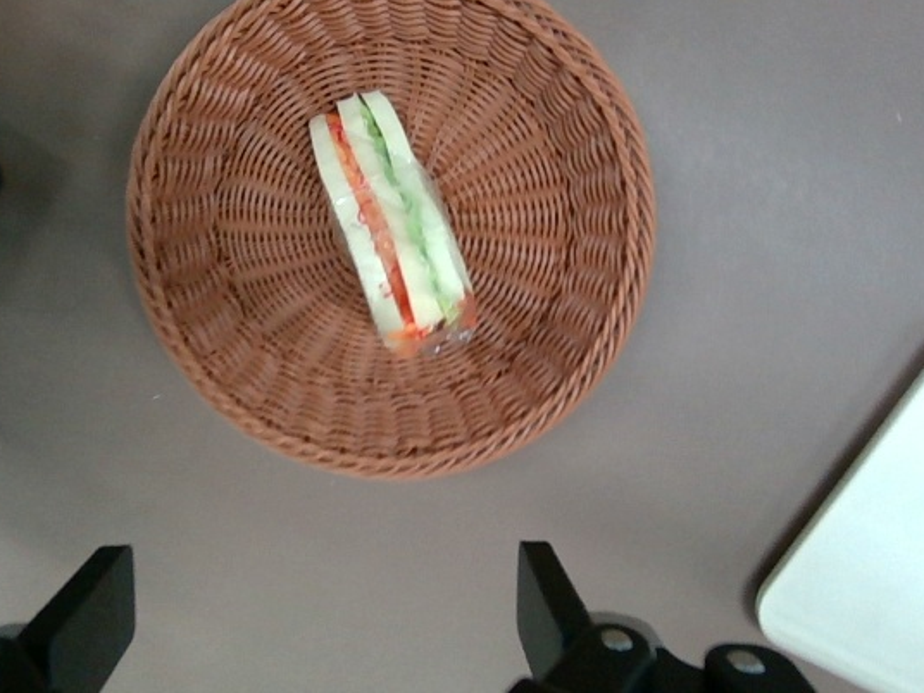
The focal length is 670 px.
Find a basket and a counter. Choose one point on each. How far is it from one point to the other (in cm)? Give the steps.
Basket: pixel (554, 92), depth ≈ 37.0 cm
Counter: pixel (761, 73), depth ≈ 39.9 cm
Gap in the image plane ≈ 13.2 cm
Depth gap = 39.9 − 37.0 = 2.9 cm
Distance = √(gap in the image plane² + depth gap²) = √(13.2² + 2.9²) = 13.5 cm
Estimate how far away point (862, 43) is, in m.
0.394
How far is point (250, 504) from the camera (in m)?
0.472
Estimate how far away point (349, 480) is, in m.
0.466
